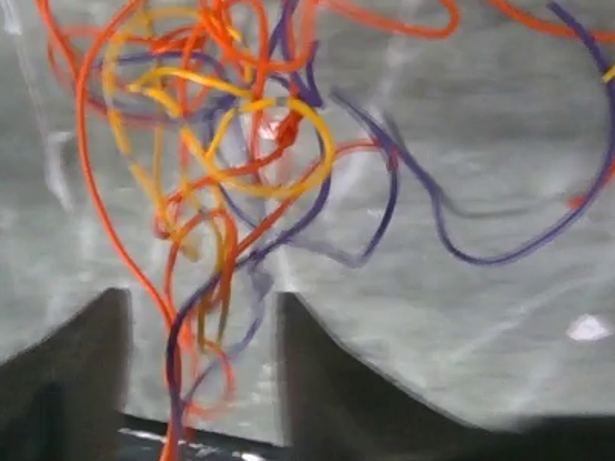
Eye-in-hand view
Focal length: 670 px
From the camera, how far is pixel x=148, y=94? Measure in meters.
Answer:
0.20 m
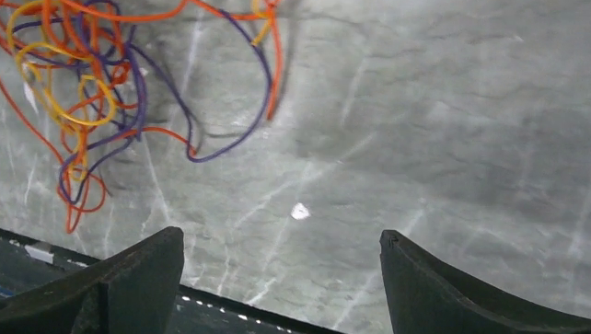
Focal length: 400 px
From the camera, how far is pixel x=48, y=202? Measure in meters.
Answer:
0.27 m
